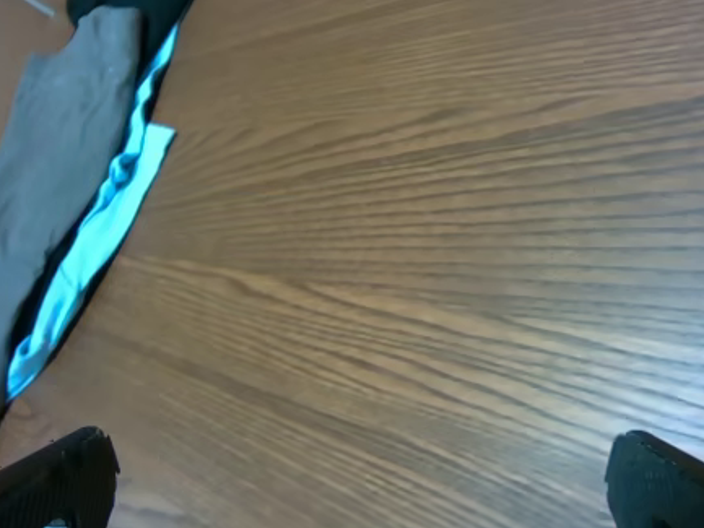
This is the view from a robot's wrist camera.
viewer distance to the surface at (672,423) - 20.5 cm
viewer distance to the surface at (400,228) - 31.4 cm
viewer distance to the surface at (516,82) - 29.8 cm
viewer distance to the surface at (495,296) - 26.5 cm
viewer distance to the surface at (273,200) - 39.0 cm
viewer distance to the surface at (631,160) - 24.6 cm
